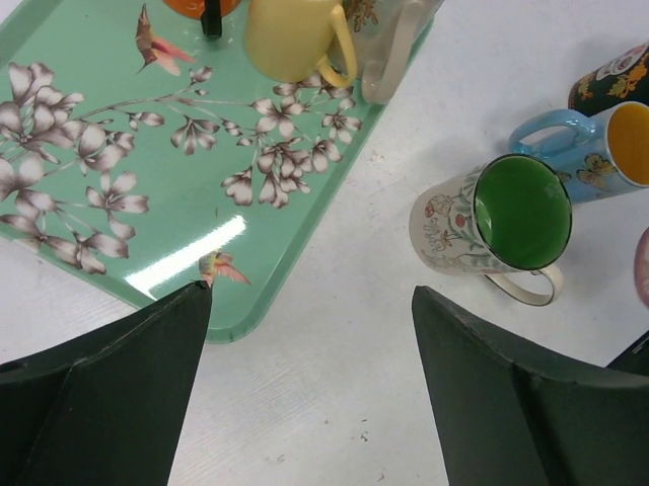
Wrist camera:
As the camera sees it, how much left or right, up or down, and forward or back does the tray seen at (x=152, y=179) need to travel to get to the mug seen at (x=497, y=220)? (Unit: cm) Answer: right 33.8 centimeters, down 3.1 centimeters, forward 7.0 centimeters
Does the mug have a width larger than 20 centimeters? Write 1 for yes and 0 for no. Answer: 0
